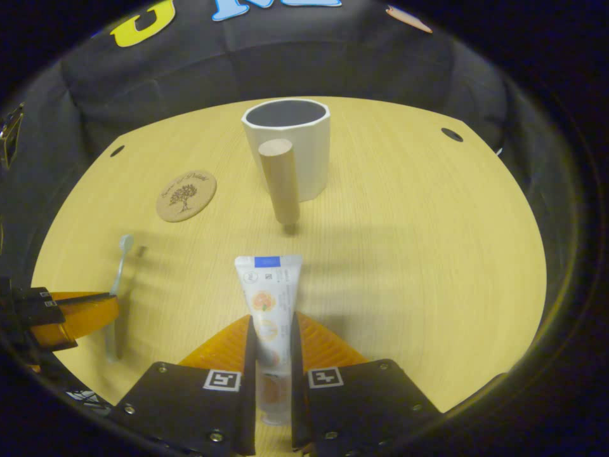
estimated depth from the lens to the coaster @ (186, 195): 22.2 centimeters
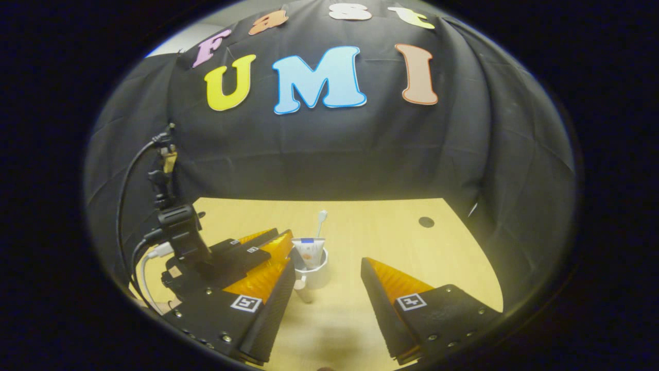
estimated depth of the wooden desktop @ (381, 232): 42.4 centimeters
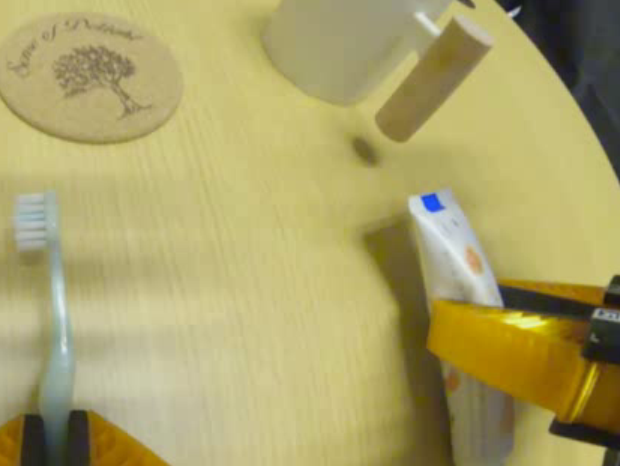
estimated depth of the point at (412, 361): 24.5 centimeters
